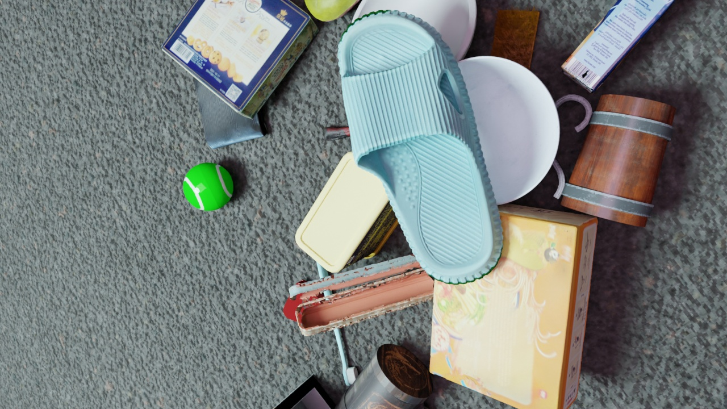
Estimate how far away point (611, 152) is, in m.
0.47
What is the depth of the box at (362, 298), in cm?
59.3
